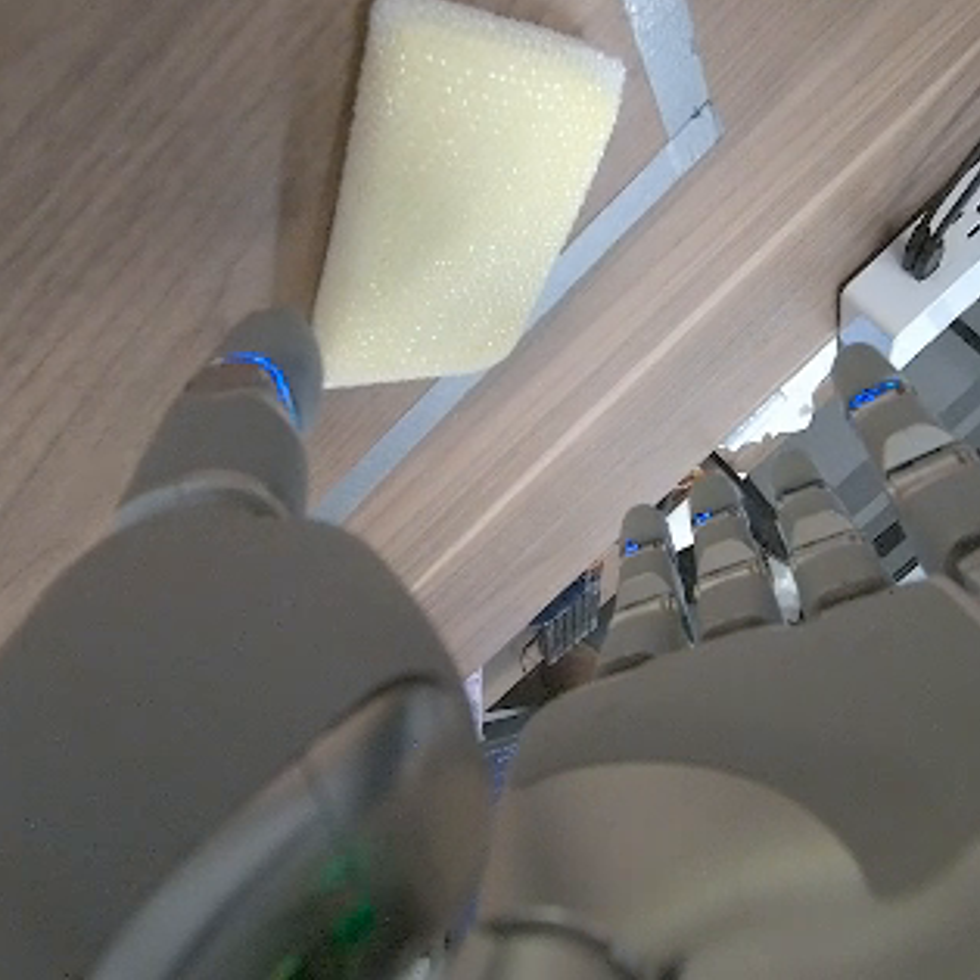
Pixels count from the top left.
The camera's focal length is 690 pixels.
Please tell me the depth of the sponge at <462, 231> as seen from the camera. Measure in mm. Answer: 190 millimetres
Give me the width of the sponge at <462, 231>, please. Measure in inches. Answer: 2.6 inches
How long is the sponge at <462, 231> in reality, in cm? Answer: 9.8 centimetres
